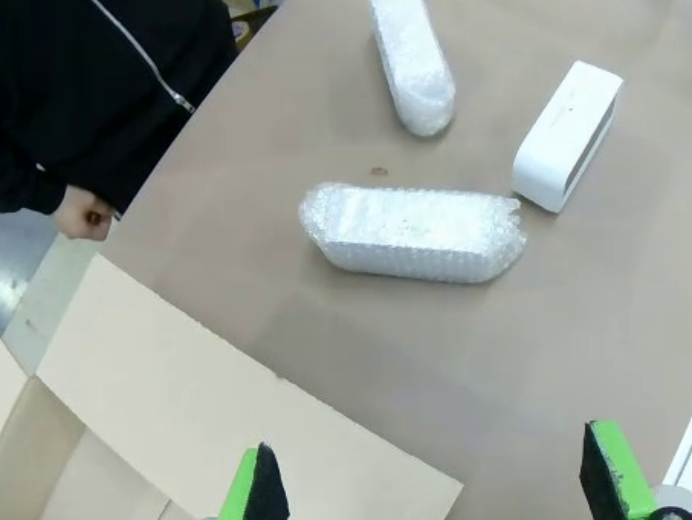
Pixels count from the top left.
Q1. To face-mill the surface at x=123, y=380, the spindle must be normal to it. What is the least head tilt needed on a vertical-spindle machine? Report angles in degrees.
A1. 4

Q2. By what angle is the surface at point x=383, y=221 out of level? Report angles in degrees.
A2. 3

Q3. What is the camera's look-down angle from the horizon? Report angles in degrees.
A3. 66

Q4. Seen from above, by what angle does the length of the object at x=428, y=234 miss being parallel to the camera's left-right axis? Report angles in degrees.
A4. 8

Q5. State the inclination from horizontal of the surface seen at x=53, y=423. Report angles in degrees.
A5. 87

